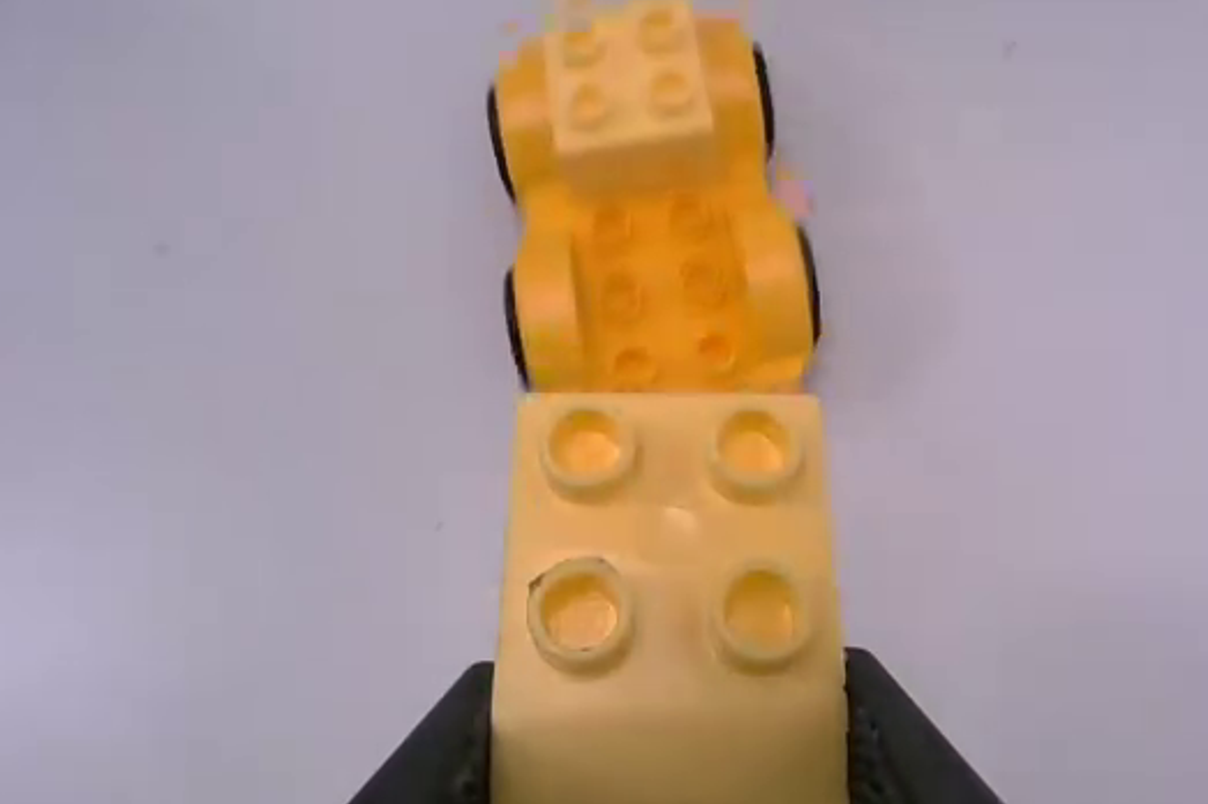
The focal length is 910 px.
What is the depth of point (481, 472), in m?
0.191
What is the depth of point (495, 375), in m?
0.200
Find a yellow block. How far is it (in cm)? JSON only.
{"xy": [668, 710], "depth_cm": 7.9}
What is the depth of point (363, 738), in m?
0.173
